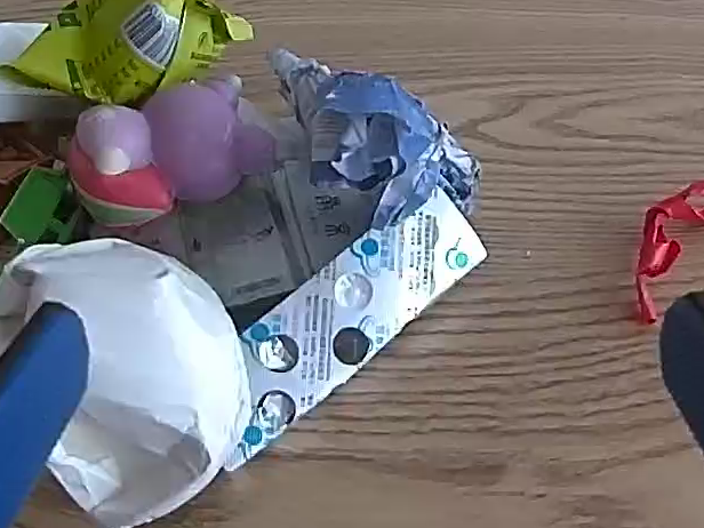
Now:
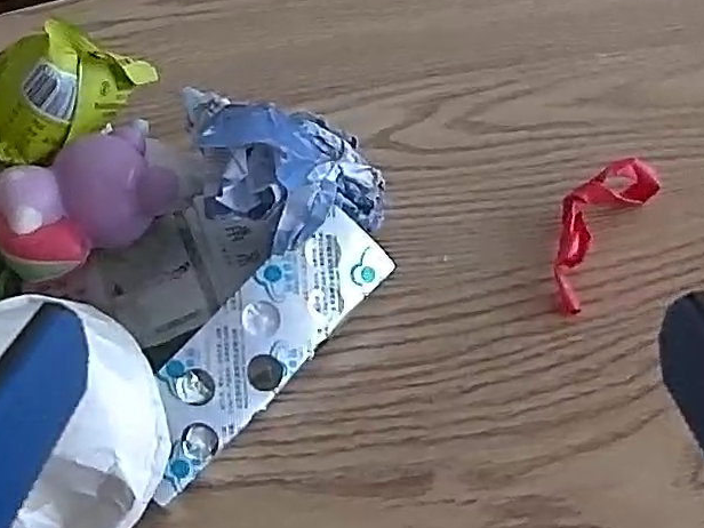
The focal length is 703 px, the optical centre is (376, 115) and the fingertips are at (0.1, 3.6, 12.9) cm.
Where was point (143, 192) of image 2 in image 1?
[239, 149]
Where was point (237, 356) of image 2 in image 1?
[324, 326]
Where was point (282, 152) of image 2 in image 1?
[405, 125]
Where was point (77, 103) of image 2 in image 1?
[176, 49]
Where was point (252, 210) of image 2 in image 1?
[364, 180]
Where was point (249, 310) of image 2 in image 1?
[342, 281]
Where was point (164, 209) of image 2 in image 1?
[252, 170]
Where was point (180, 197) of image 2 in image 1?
[274, 159]
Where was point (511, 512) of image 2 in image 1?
[579, 510]
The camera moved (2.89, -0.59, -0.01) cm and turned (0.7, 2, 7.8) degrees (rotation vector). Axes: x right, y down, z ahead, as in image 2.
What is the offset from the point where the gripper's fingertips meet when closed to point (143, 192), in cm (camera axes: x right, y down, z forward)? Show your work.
Same point in image 1: (239, 149)
Lens distortion: too large to triangulate
Estimated depth ≈ 23.9 cm
Right of the camera ≈ -8.3 cm
Down from the camera ≈ 2.7 cm
Offset = (right, down, depth) − fingertips = (-8.3, 2.7, 23.9) − (0.1, 3.6, 12.9) = (-8.4, -0.9, 11.0) cm
Between the fingers? no
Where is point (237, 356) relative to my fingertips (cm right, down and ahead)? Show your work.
Same point in image 1: (324, 326)
Lens distortion: too large to triangulate
Estimated depth ≈ 20.2 cm
Right of the camera ≈ -4.2 cm
Down from the camera ≈ 7.3 cm
Offset = (right, down, depth) − fingertips = (-4.2, 7.3, 20.2) − (0.1, 3.6, 12.9) = (-4.3, 3.7, 7.3) cm
Between the fingers? no
